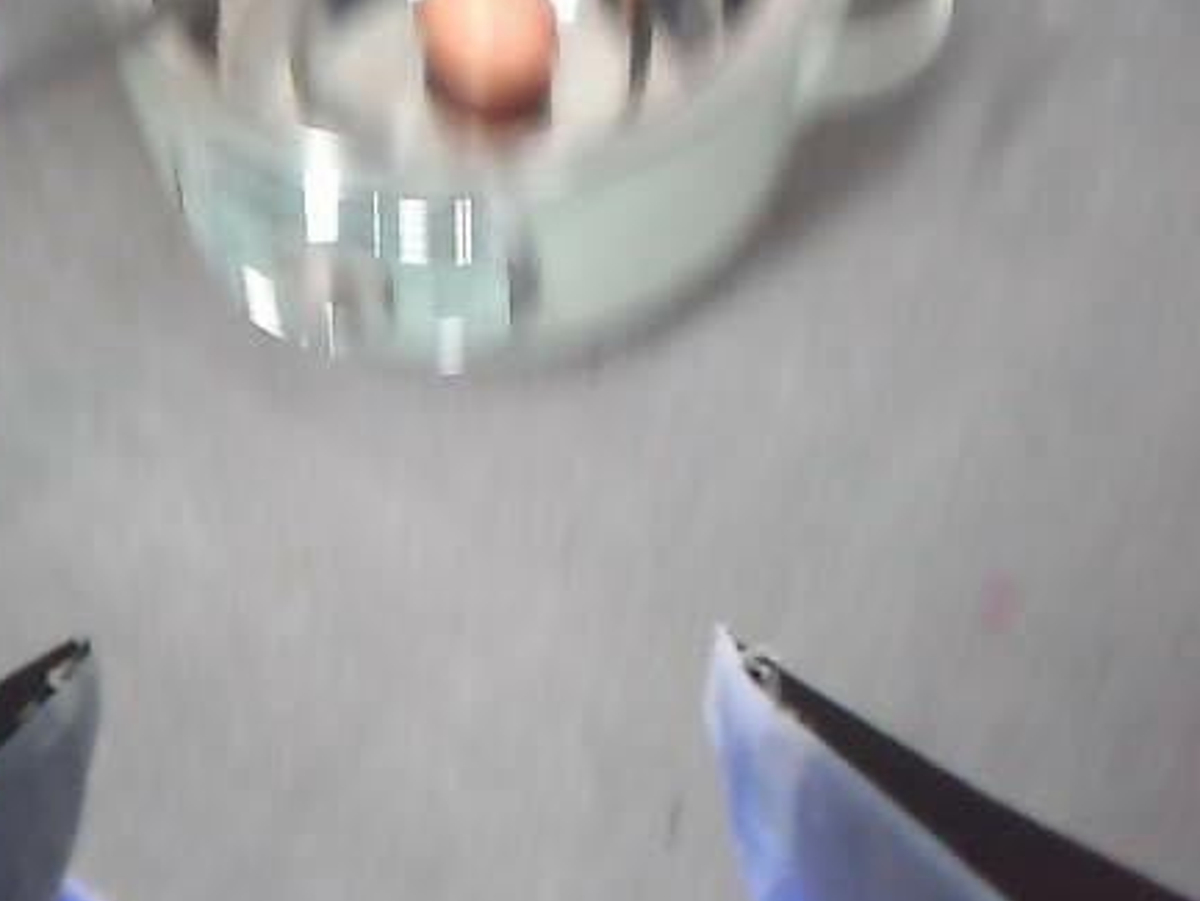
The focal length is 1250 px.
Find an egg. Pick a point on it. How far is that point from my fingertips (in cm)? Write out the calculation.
Where the fingertips would meet: at (425, 672), depth: about 13.4 cm
Egg: at (486, 34), depth: about 46.7 cm
Forward = object depth - fingertip depth = 46.7 - 13.4 = 33.3 cm
Right of the fingertips: about 2.2 cm
Down from the fingertips: about -17.4 cm
Straight-line distance = sqrt(forward^2 + right^2 + down^2) = sqrt(33.3^2 + 2.2^2 + (-17.4)^2) = 37.6 cm
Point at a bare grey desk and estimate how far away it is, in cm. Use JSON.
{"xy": [433, 575], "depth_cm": 43.7}
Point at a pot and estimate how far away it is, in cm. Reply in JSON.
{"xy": [627, 187], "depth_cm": 35.6}
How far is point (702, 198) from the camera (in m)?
0.385
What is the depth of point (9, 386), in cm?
47.6
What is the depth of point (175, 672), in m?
0.430
